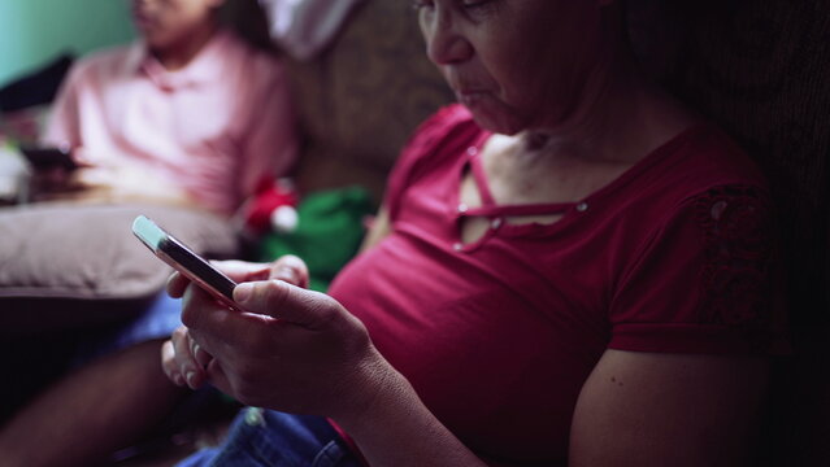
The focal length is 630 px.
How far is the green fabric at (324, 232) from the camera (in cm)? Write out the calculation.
Opposite edges: (375, 204), (309, 286)
True size ≈ 22.5 cm
Size in pixels = √((375 − 309)² + (286 − 204)²) = 105 px
Depth = focal length × true size / size in pixels = 630 × 22.5 / 105 = 135.0 cm
